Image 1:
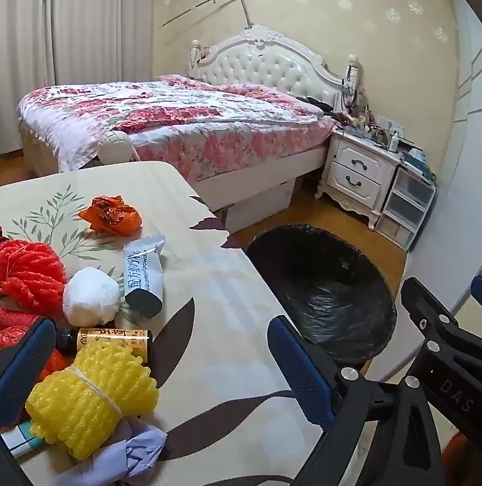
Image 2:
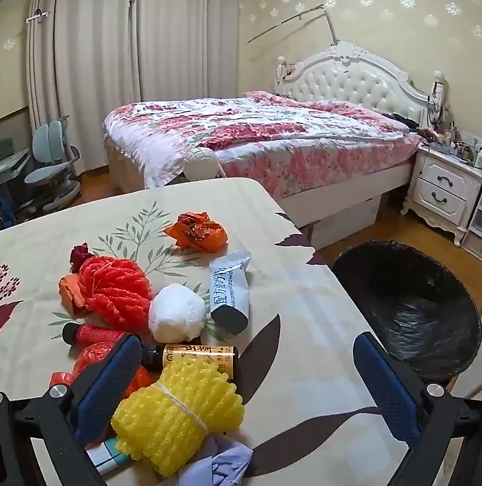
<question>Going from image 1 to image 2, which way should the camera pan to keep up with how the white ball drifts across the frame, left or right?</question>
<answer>right</answer>
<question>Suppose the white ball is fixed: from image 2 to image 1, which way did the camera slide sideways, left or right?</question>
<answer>right</answer>
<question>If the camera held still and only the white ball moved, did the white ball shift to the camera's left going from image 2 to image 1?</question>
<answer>yes</answer>
